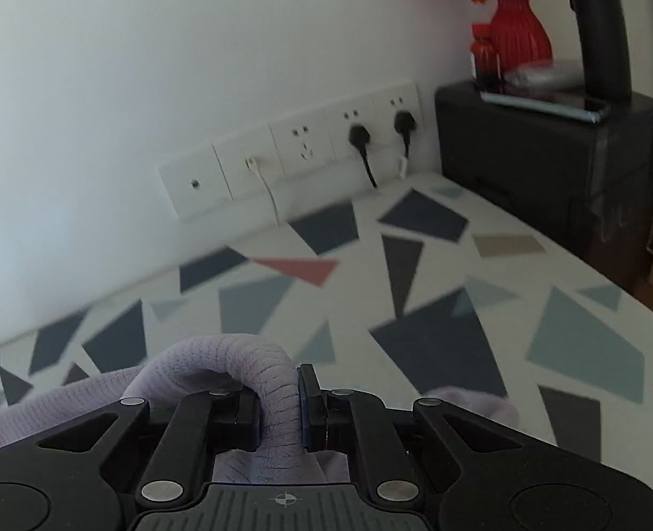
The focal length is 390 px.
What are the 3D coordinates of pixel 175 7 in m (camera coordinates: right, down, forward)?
(-0.187, -0.343, 0.421)

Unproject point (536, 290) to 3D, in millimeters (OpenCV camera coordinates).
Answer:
(225, 25, 387)

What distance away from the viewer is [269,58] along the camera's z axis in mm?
504

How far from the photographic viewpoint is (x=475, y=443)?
7.6 cm

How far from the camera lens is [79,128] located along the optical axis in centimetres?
44.4

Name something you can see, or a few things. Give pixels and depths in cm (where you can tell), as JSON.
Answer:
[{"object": "white cloth", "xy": [277, 396], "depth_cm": 10.0}, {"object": "black box", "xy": [546, 172], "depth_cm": 43.1}, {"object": "tall dark bottle", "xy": [600, 22]}]

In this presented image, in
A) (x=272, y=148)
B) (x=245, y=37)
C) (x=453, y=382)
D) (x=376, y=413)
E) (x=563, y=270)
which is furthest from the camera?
(x=272, y=148)

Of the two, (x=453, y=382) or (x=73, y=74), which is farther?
(x=73, y=74)

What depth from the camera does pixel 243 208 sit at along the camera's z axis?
0.588 meters

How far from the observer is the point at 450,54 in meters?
0.593

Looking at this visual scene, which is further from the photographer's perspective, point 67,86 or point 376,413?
point 67,86

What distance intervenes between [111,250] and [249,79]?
1.047ft

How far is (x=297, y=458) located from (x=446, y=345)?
11.56 inches

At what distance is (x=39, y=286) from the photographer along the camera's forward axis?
1.664 ft

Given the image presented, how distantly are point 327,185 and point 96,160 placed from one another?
348 mm

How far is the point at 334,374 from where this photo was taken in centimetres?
36.1

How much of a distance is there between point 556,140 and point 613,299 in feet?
0.609

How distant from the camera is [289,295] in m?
0.473
